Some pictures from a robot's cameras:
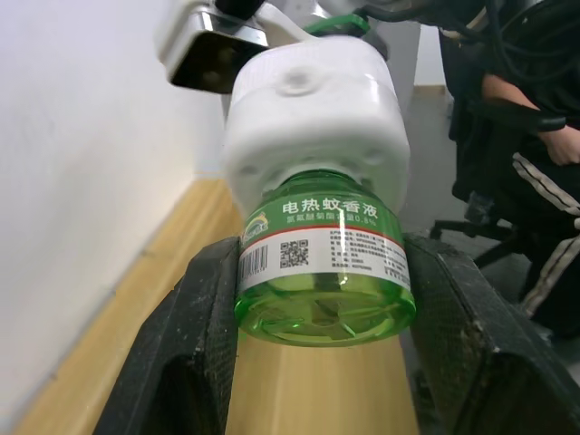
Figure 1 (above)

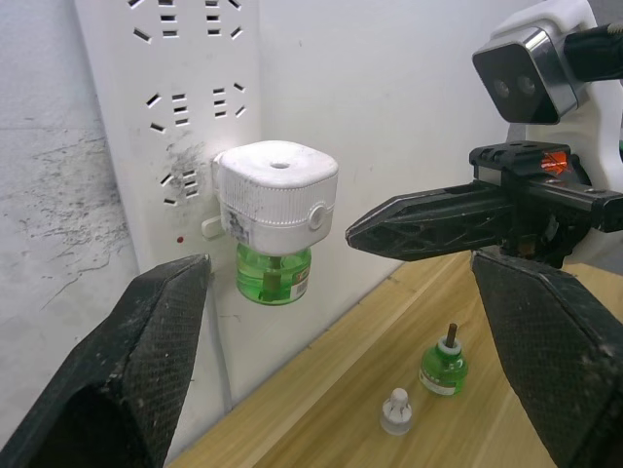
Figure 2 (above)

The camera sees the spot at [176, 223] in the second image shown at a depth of 24.1 centimetres.
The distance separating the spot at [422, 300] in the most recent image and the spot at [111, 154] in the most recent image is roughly 43.4 centimetres.
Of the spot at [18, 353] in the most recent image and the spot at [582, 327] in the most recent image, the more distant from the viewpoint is the spot at [18, 353] in the most recent image.
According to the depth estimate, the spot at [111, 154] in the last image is 20.3 centimetres from the camera.
